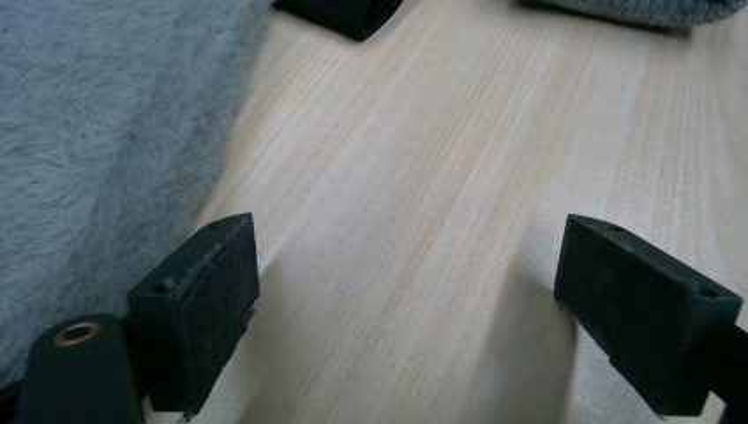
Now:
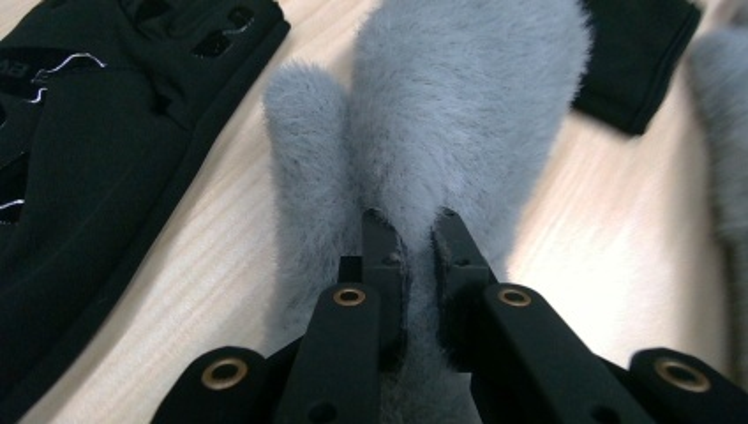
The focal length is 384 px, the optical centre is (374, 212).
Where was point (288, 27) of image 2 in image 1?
out of view
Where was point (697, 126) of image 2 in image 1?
out of view
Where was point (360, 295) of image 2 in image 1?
on the gripper
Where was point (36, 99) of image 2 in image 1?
out of view
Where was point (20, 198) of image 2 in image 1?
out of view
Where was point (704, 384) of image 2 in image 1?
on the gripper
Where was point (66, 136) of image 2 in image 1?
out of view
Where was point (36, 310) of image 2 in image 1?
out of view
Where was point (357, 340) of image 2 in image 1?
on the gripper
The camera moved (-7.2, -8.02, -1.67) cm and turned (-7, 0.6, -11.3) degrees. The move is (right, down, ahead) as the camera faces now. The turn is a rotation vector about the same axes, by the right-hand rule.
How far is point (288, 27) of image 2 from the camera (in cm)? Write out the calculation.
Match in image 1: out of view, so can't triangulate
Depth ≈ 16.9 cm
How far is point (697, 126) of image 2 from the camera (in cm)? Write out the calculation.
Match in image 1: out of view, so can't triangulate
Depth ≈ 17.9 cm
